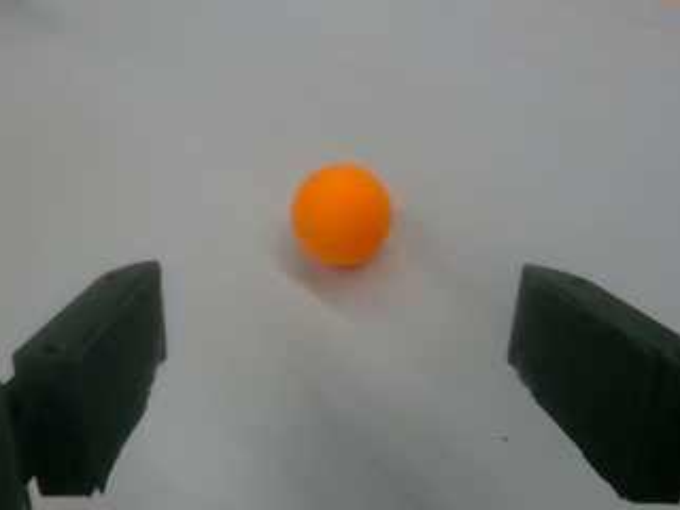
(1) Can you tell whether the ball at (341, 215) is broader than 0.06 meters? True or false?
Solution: false
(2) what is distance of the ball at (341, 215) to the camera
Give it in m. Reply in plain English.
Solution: The z-distance from the camera to the ball at (341, 215) is 0.174 meters.
